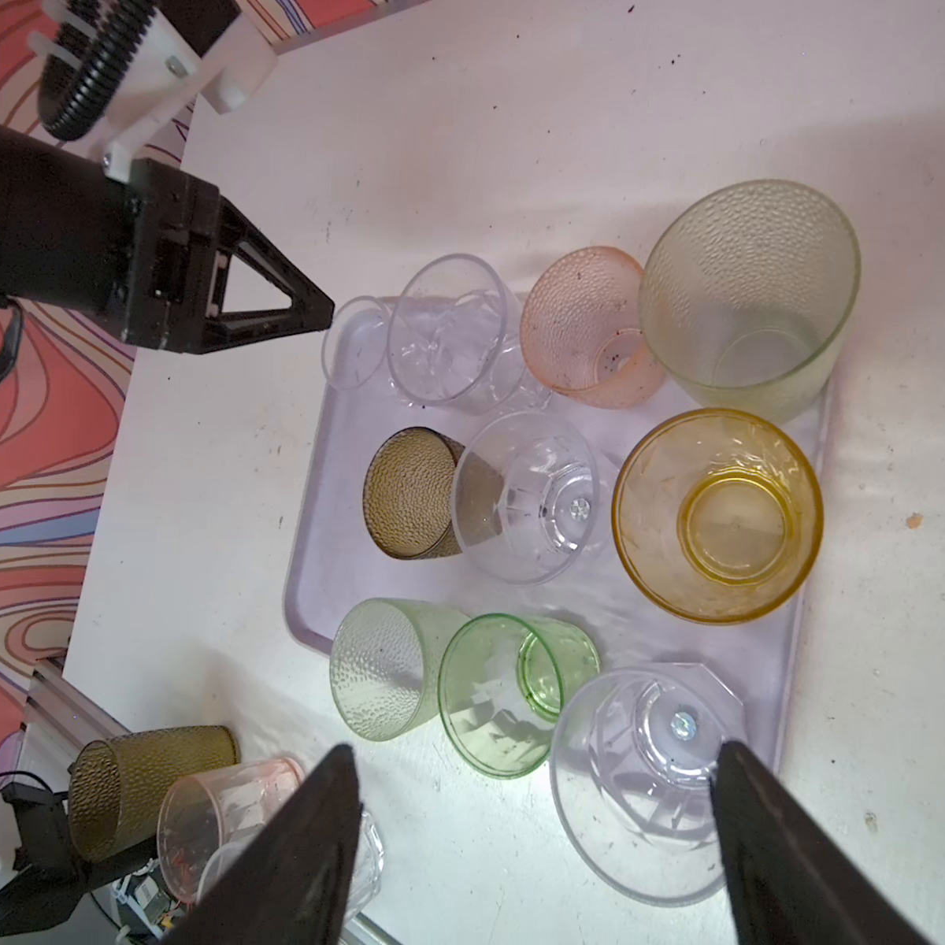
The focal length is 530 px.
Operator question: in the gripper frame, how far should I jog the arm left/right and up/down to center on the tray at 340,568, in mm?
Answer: Left: 148 millimeters, down: 174 millimeters.
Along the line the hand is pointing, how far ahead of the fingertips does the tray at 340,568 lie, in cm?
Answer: Around 29.2 centimeters.
